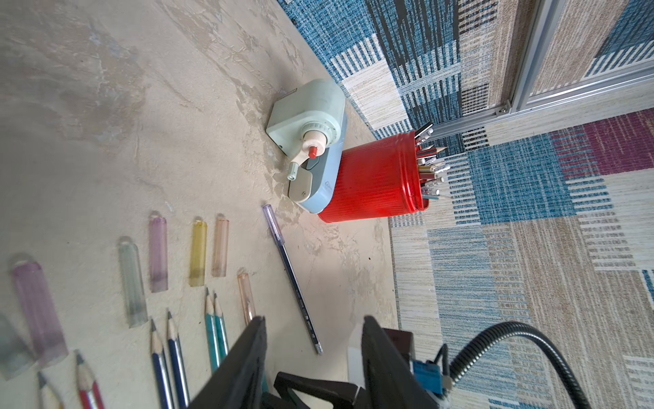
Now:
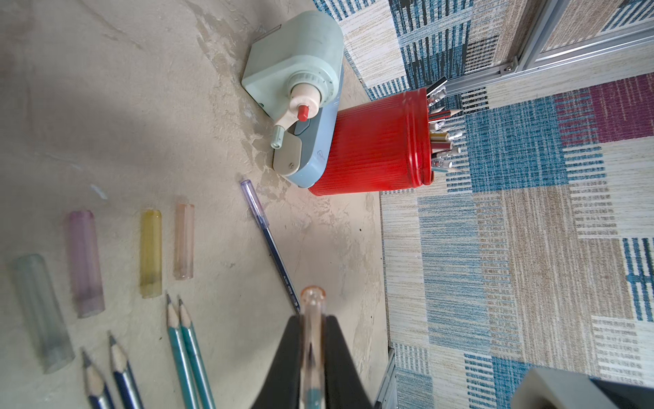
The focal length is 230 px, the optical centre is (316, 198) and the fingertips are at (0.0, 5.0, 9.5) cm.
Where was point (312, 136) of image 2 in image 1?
[320, 170]
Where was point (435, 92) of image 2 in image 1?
[422, 134]
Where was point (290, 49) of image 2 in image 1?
[303, 106]
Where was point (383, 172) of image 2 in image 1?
[381, 199]
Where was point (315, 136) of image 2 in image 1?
[323, 170]
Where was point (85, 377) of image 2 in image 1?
[151, 339]
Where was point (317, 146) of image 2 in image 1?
[325, 178]
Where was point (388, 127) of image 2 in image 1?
[383, 163]
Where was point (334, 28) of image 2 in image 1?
[336, 89]
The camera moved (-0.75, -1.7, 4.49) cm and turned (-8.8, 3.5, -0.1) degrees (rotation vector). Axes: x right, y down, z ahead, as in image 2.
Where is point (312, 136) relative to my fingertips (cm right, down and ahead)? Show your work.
In image 1: (320, 170)
Lens distortion: small
Corrected for the turn = (320, 170) rotated by (8.8, -3.5, 0.1) degrees = (306, 133)
Parallax in x = 306 - 312 = -6 px, too small to triangulate
Depth by eye ~ 23.2 cm
Right of the camera ~ -0.4 cm
Down from the camera ~ -5.9 cm
Offset = (right, down, depth) - fingertips = (-0.4, -5.9, 23.2) - (0.0, 5.0, 9.5) = (-0.4, -10.9, 13.7) cm
Between the fingers? no
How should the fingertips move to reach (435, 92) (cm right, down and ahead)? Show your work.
In image 1: (422, 134)
Lens distortion: small
Corrected for the turn = (422, 134) rotated by (8.8, -3.5, 0.1) degrees = (411, 96)
Parallax in x = 411 - 435 = -24 px
Pixels from centre = 411 - 316 = 95 px
Depth = (focal length * move right - pixels from centre * move ahead) / parallax = (230 * (-0.75) - 95 * 4.49) / (-24) = (-172.5 - 426.55) / (-24) = -599.05 / (-24) = 25.0 cm
Right of the camera ~ 13.1 cm
Down from the camera ~ -10.9 cm
Offset = (right, down, depth) - fingertips = (13.1, -10.9, 25.0) - (0.0, 5.0, 9.5) = (13.1, -15.9, 15.5) cm
Between the fingers? no
